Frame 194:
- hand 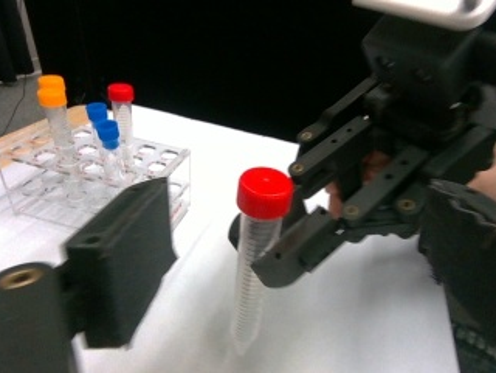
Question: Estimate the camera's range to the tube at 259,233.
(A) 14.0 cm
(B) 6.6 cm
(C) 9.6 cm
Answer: A

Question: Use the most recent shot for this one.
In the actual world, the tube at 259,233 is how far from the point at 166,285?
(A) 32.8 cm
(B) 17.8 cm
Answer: B

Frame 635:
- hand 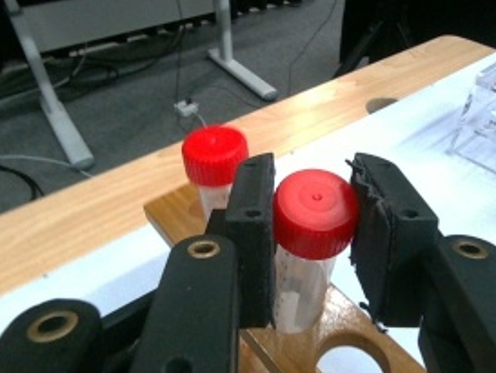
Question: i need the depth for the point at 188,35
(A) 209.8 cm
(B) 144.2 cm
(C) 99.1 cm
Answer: A

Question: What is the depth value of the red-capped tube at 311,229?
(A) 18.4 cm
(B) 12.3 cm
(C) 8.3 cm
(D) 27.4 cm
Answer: C

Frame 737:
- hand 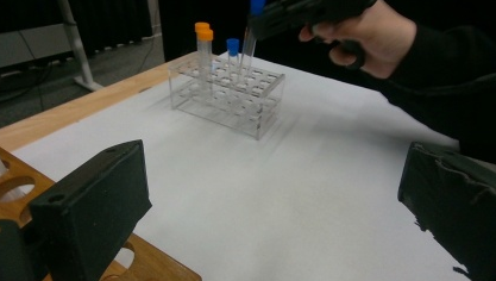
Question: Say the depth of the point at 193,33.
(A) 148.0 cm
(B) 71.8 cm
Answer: A

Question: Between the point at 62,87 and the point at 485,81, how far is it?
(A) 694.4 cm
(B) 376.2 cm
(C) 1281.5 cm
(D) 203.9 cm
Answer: D

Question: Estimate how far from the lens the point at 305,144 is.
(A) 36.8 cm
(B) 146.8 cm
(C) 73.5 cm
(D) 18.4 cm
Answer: A

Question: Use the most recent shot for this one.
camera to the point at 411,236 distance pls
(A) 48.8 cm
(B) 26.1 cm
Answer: B

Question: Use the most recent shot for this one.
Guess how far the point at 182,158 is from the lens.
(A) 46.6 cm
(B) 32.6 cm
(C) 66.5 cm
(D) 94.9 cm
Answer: B

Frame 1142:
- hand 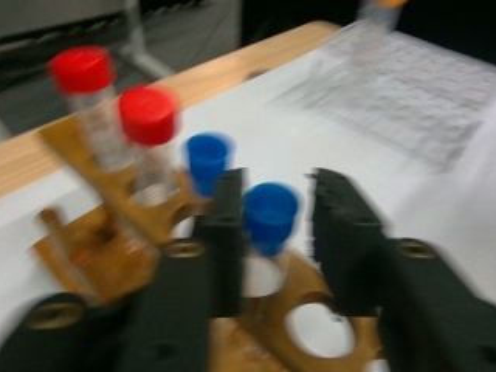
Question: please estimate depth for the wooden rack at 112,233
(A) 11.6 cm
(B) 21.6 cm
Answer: B

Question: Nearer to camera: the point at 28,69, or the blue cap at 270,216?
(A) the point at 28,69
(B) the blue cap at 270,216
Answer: B

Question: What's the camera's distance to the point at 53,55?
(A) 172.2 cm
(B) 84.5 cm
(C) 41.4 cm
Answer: A

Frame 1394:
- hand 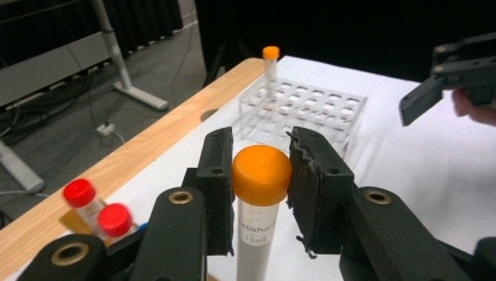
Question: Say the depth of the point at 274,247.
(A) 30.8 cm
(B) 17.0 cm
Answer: A

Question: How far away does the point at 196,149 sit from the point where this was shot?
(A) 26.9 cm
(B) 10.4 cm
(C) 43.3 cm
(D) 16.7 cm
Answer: C

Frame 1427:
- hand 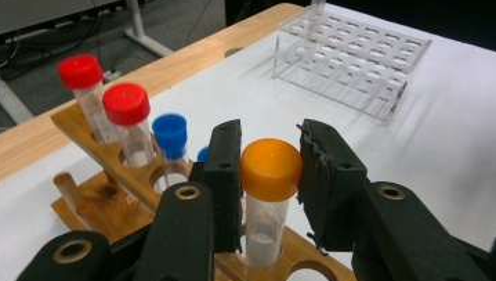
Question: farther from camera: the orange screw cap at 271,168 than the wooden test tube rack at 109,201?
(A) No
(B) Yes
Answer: A

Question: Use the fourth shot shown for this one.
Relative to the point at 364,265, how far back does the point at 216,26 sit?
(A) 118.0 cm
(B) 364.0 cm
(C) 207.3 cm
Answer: C

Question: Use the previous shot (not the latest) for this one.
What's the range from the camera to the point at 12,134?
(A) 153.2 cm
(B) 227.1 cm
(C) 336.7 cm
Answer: A

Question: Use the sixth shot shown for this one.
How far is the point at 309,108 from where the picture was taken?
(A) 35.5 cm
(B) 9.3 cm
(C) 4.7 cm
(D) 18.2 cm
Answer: A

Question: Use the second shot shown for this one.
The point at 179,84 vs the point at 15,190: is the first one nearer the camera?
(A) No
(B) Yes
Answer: A

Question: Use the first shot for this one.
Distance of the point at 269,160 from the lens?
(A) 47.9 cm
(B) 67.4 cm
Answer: A

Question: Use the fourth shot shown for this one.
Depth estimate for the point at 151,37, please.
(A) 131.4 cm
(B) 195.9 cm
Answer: B

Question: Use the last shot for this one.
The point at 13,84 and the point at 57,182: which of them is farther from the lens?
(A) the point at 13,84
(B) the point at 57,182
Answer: A

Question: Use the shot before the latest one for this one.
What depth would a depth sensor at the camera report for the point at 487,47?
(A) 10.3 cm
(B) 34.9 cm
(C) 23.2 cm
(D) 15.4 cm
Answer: C

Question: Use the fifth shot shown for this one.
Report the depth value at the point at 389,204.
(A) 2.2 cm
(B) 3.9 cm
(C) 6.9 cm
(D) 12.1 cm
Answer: C

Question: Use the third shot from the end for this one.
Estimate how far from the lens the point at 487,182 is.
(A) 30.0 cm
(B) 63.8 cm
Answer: A

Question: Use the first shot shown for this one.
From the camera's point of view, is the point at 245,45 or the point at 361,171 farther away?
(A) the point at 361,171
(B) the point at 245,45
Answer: B

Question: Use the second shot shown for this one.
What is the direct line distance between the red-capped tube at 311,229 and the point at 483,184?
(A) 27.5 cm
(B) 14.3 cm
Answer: A

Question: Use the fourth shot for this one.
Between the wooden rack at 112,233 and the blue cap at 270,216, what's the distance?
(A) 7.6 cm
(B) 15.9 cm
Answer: B

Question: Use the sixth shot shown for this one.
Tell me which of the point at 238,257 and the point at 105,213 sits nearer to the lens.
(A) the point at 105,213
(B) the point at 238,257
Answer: B

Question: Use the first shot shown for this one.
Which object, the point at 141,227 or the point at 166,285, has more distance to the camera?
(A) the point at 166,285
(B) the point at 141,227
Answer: A

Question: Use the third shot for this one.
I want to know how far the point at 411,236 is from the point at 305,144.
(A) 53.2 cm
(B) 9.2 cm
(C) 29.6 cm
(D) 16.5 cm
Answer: D

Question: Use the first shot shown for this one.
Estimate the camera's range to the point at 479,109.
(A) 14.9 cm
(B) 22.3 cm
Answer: A

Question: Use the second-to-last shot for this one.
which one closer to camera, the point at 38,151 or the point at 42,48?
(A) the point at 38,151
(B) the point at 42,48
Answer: A

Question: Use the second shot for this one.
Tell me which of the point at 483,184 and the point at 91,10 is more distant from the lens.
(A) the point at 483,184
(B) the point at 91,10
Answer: B

